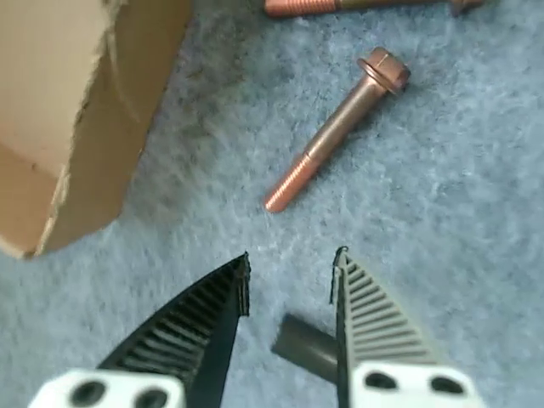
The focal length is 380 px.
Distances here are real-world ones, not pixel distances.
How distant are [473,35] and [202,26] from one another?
0.339ft

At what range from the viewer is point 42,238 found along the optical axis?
14.2 cm

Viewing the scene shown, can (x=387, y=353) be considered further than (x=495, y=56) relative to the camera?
No

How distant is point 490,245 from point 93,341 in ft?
0.665

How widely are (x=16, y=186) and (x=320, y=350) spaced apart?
152mm

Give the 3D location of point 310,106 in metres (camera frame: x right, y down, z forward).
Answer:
(0.016, -0.039, 0.155)

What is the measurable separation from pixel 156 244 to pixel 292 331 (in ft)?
0.255

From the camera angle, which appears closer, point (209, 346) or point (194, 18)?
point (209, 346)

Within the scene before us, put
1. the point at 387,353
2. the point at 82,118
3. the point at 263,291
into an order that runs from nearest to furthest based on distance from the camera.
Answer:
the point at 387,353 < the point at 82,118 < the point at 263,291

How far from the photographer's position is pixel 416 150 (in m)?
0.148

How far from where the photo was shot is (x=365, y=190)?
15.6cm

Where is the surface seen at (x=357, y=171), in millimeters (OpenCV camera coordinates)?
(35, -13, 155)

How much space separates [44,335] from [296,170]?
18.0 centimetres

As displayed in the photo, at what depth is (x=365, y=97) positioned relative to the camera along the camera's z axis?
5.47 inches

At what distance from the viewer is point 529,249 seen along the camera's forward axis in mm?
144

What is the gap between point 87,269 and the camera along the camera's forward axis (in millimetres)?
204

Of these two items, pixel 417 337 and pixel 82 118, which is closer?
pixel 417 337

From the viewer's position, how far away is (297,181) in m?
0.156

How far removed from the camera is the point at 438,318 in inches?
6.28

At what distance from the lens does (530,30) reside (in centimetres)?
13.0

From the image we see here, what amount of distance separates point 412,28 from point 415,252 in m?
0.085

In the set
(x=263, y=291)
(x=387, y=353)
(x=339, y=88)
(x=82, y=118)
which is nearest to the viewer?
(x=387, y=353)

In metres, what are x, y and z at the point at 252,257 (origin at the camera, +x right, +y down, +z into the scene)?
(-0.009, 0.025, 0.176)
